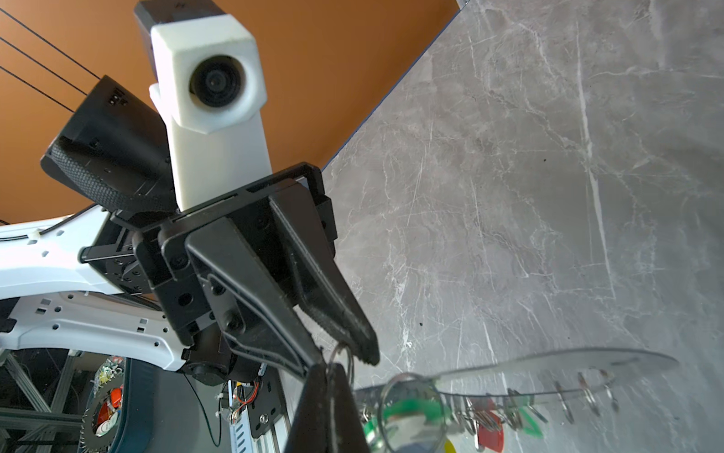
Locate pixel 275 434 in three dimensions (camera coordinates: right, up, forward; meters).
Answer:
(-0.129, -0.281, 0.454)

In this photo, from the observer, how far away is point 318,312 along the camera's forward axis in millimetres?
143

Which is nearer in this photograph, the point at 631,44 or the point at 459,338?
the point at 459,338

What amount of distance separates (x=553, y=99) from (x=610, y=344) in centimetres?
28.6

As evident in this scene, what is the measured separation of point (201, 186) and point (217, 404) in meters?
0.54

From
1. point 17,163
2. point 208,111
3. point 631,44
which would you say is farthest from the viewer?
point 17,163

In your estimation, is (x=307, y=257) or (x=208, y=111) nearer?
(x=208, y=111)

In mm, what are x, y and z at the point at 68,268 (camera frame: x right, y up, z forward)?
(-237, -32, 223)

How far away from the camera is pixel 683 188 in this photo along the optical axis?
318 millimetres

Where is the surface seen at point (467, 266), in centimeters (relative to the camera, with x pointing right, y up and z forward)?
(12.6, -4.4, 39.9)

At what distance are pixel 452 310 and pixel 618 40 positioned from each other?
1.248ft

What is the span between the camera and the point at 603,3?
1.466ft

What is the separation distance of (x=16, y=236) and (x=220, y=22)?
298 mm

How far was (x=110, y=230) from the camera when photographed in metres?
0.23

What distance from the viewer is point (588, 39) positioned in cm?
43.8

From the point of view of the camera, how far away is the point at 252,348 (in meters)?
0.13

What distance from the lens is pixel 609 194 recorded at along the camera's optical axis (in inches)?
13.75

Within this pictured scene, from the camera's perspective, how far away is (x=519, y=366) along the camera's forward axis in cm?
33.0

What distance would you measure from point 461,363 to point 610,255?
175 mm

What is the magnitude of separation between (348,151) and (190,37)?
566mm

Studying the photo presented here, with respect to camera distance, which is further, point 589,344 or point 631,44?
point 631,44

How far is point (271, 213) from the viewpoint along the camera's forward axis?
0.15 meters

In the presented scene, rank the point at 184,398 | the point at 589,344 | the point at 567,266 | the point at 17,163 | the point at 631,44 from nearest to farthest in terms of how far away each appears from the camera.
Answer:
the point at 589,344 < the point at 567,266 < the point at 631,44 < the point at 17,163 < the point at 184,398
